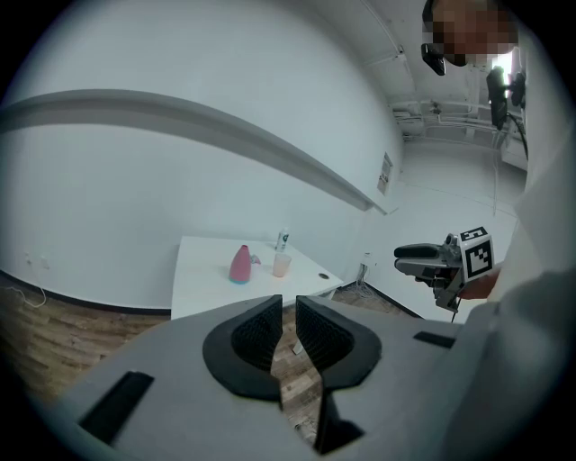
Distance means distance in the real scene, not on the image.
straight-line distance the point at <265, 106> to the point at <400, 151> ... 255.3 centimetres
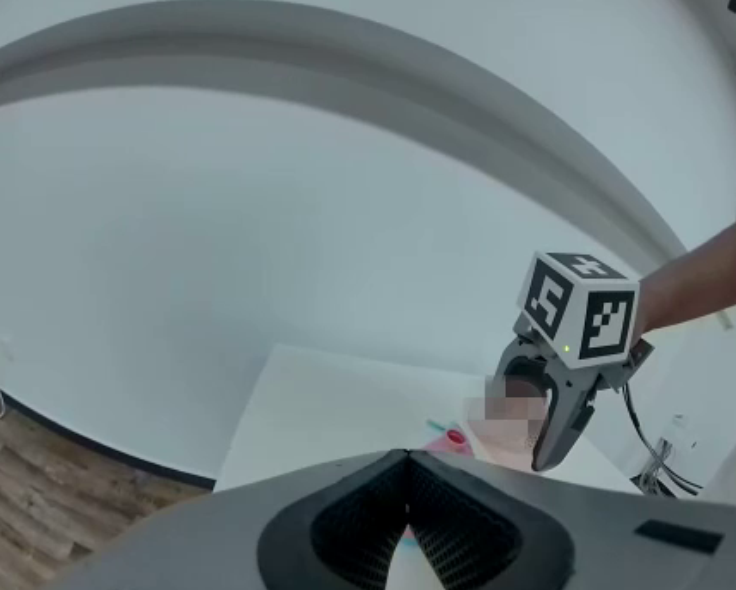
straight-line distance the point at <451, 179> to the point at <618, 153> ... 48.0 centimetres
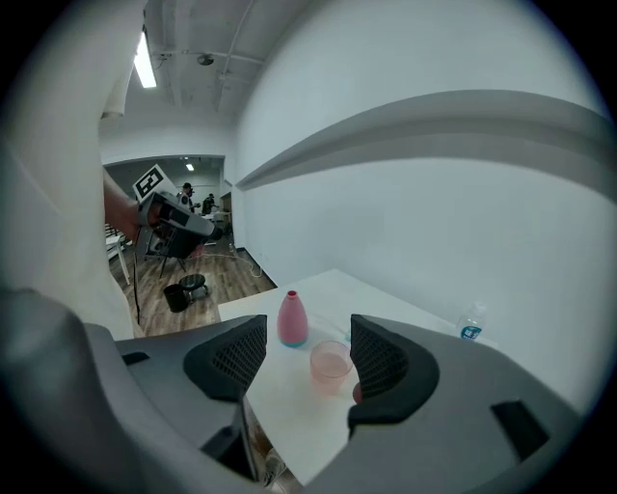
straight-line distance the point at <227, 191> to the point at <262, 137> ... 309.9 centimetres
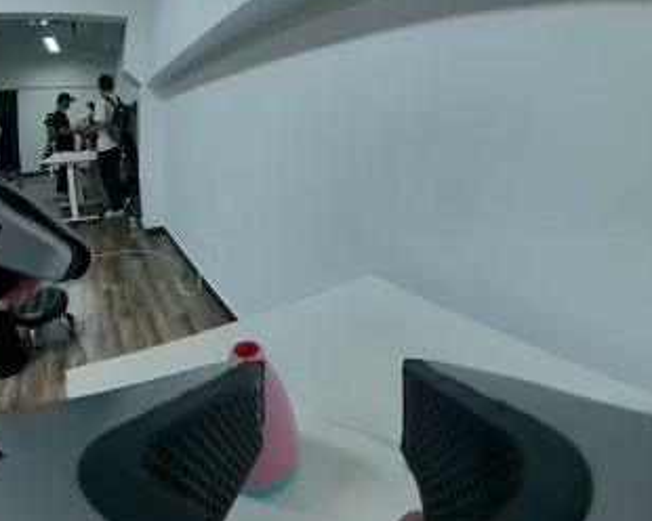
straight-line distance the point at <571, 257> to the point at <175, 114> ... 265.9 centimetres
